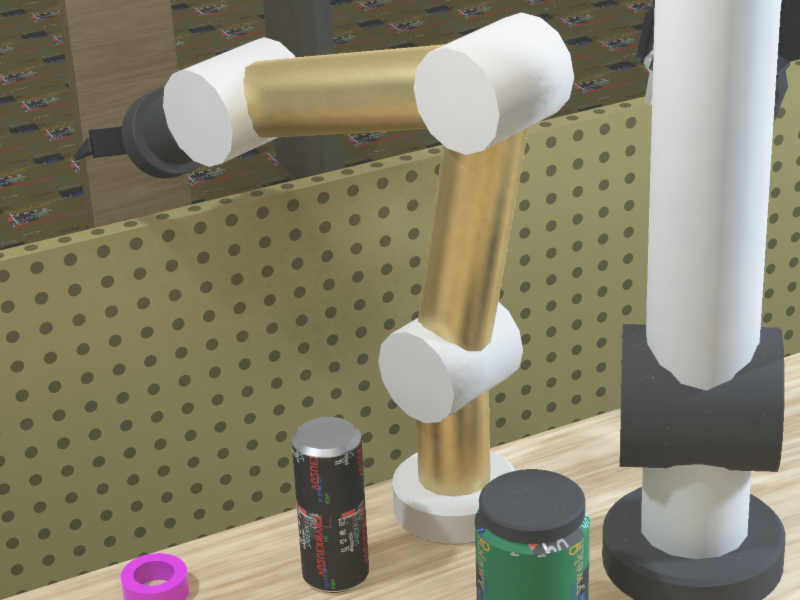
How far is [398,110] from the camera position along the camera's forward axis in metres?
1.351

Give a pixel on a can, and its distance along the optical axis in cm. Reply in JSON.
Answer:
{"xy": [330, 504], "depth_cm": 141.5}

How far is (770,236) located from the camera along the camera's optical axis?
2.009 meters

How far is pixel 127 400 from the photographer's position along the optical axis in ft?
5.690

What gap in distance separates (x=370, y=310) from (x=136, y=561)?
43.2 cm

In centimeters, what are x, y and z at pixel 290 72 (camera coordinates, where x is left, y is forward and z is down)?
(8.2, 140.4, -17.1)

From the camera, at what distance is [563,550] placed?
1.325 meters

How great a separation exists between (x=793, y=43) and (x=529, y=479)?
2026 mm

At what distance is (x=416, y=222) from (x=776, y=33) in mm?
611

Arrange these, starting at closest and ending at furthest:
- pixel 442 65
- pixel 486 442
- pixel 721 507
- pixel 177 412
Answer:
pixel 442 65, pixel 721 507, pixel 486 442, pixel 177 412

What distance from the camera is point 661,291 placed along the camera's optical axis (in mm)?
1329

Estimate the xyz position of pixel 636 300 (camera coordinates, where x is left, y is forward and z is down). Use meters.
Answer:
(-0.248, 1.963, 0.001)

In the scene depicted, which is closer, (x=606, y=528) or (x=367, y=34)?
(x=606, y=528)

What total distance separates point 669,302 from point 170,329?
0.565 meters

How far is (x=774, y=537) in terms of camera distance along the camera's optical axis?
1.442m

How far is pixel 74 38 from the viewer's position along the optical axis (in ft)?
10.146

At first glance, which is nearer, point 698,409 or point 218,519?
point 698,409

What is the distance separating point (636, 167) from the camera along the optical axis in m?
1.887
